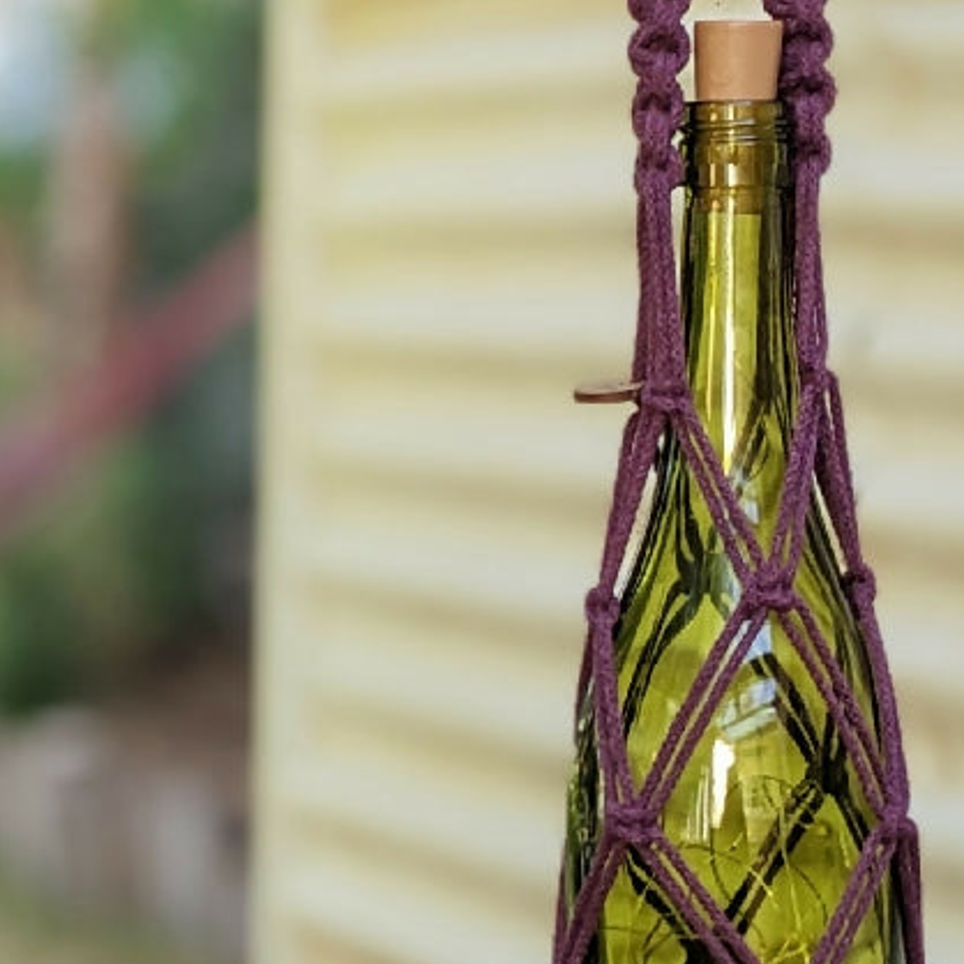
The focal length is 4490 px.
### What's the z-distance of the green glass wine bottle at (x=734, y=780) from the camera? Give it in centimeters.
110.5 cm

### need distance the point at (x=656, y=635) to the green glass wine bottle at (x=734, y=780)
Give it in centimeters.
4.8 cm

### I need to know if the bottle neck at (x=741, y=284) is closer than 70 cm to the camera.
no

